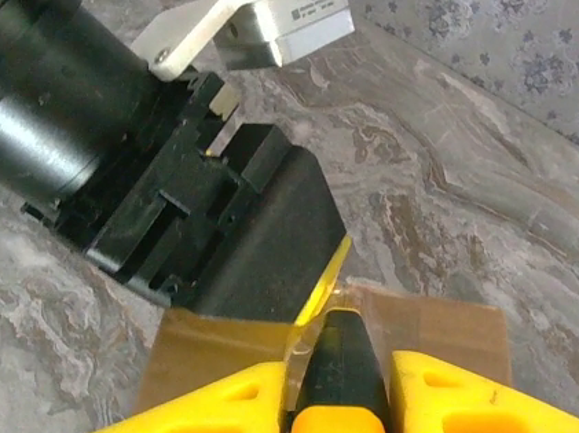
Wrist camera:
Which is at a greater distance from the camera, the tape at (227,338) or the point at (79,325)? The point at (79,325)
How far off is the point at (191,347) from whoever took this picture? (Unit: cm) Roughly 19.5 cm
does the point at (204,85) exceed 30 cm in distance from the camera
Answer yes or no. No
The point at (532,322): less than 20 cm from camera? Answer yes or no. No
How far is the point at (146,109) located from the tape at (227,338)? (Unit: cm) Roughly 8.5 cm
